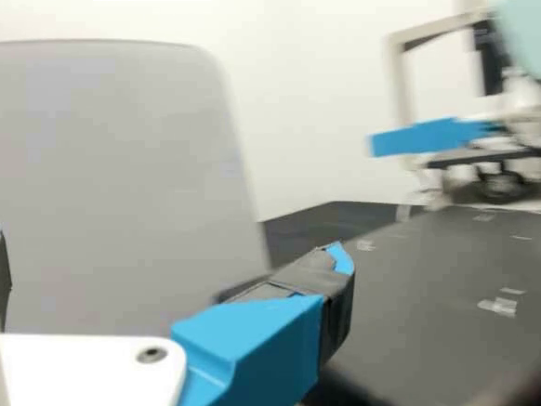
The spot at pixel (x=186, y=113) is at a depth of 40 centimeters.
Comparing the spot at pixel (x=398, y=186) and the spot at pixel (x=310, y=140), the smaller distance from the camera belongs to the spot at pixel (x=398, y=186).
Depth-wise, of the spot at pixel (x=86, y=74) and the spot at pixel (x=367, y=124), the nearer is the spot at pixel (x=86, y=74).
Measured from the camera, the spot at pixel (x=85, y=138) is 36 centimeters away.
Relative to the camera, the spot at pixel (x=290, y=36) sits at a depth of 124 centimeters.
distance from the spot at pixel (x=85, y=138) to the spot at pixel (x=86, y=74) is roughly 5 centimeters
